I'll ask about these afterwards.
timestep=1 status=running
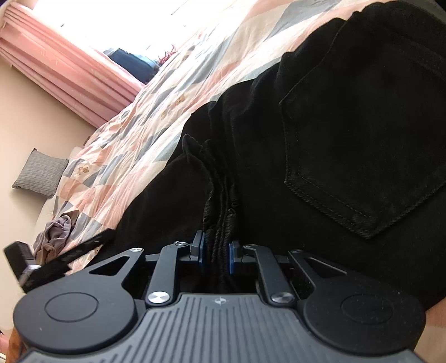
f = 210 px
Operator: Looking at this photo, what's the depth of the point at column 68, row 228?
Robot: roughly 68.8 cm
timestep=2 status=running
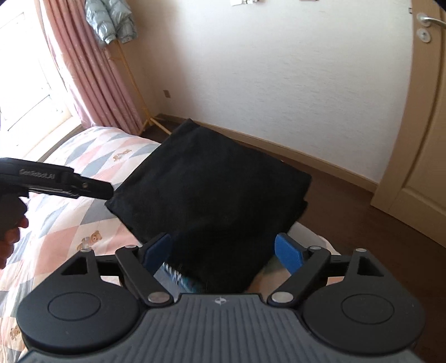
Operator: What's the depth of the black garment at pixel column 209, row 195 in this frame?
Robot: roughly 25.4 cm
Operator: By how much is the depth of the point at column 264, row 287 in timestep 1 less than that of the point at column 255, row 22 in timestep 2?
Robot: 76.3 cm
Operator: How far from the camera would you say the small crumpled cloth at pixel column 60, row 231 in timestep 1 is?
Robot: roughly 64.8 cm
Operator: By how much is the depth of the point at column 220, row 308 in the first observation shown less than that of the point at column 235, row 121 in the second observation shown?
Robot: 147.5 cm
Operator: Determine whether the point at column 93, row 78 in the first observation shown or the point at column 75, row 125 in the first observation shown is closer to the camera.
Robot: the point at column 93, row 78 in the first observation shown
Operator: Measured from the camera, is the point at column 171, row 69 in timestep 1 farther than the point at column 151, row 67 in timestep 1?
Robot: no
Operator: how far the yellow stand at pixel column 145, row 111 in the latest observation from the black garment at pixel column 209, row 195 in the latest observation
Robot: roughly 192.7 cm
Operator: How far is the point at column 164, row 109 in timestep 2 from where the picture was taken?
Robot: roughly 208.4 cm
